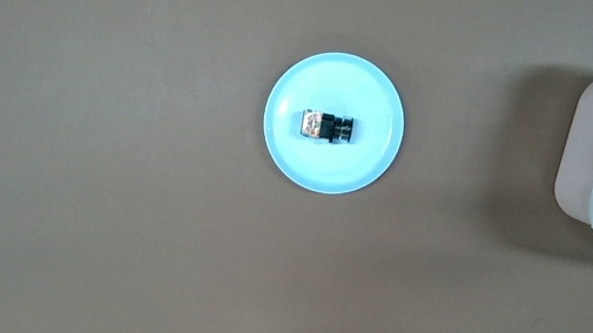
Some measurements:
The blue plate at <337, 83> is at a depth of 24.0 inches.
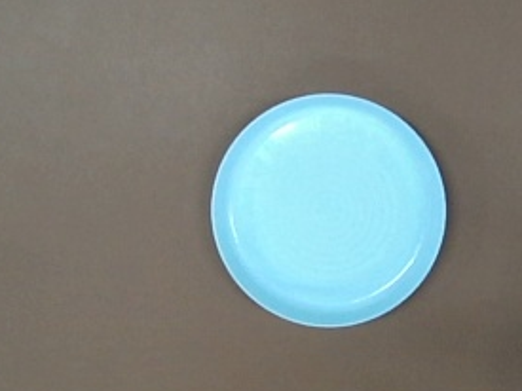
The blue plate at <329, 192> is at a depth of 23.3 inches.
